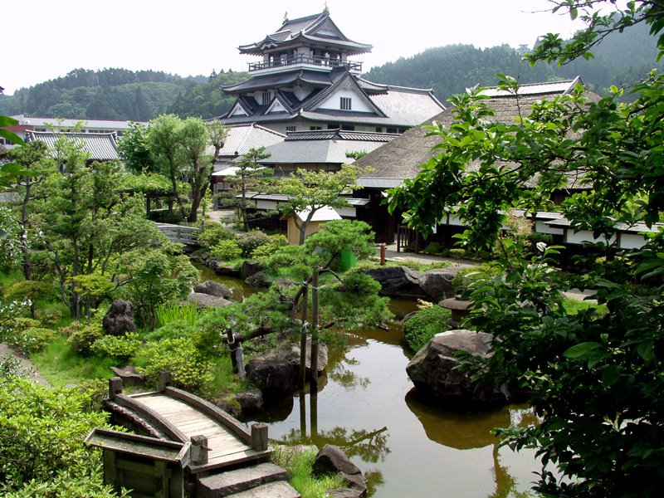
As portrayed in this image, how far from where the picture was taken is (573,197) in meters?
3.98

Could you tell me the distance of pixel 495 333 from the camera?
328 cm

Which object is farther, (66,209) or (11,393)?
(66,209)

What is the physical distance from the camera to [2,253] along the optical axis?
821 centimetres

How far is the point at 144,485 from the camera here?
5.79 m

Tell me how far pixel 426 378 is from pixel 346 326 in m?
1.70

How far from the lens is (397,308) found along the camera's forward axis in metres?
17.2

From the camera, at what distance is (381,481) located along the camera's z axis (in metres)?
8.45

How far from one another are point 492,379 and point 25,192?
50.1 ft

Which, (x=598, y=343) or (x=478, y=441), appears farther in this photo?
(x=478, y=441)

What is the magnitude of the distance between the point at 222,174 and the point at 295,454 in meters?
28.5

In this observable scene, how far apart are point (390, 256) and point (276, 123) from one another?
1051 inches

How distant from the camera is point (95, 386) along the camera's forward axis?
9.72 metres

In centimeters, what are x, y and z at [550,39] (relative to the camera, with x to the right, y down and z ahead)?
(124, -119, 346)

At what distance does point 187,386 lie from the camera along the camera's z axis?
1011 cm

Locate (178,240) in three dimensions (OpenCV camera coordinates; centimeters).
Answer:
(-636, -36, 2542)

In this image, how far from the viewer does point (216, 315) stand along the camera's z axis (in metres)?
10.8

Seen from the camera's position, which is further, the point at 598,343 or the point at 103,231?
the point at 103,231

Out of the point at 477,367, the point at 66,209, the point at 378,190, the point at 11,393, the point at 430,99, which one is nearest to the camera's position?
the point at 477,367

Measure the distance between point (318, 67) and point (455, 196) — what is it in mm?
47687

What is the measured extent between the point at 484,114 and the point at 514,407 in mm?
8320

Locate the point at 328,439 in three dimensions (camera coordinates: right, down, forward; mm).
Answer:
(-60, 3068, 9852)

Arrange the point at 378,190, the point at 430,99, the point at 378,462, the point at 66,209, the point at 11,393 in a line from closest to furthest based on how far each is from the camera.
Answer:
the point at 11,393 < the point at 378,462 < the point at 66,209 < the point at 378,190 < the point at 430,99
